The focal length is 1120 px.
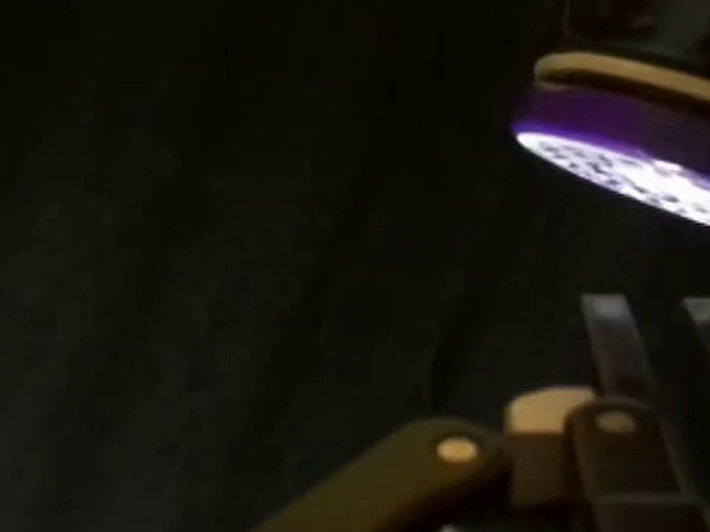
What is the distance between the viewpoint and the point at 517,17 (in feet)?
2.13

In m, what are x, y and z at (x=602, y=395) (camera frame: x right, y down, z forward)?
(0.030, 0.016, 0.135)

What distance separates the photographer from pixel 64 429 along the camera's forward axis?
2.288ft

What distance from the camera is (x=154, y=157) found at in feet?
2.25

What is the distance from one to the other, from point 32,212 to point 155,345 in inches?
4.38

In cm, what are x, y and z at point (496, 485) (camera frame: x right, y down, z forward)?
(1.5, 2.3, 11.8)

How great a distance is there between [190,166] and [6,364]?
16.5cm

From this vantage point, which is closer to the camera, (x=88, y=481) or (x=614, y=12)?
(x=614, y=12)

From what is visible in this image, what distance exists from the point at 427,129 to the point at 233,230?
132 mm

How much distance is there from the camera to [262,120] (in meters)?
0.68

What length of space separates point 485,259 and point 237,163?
16.0cm

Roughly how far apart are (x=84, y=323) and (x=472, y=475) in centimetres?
60.5

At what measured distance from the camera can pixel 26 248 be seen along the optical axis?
0.70 m

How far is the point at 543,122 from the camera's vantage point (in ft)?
0.65

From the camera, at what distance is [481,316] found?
0.66 metres

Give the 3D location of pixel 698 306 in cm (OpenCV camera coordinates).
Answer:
(5.0, 0.6, 16.0)

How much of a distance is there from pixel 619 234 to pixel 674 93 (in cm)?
46.9

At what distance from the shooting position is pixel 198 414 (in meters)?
0.69

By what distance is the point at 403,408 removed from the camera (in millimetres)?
667

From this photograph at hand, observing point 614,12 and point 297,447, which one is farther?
point 297,447

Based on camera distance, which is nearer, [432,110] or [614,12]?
[614,12]
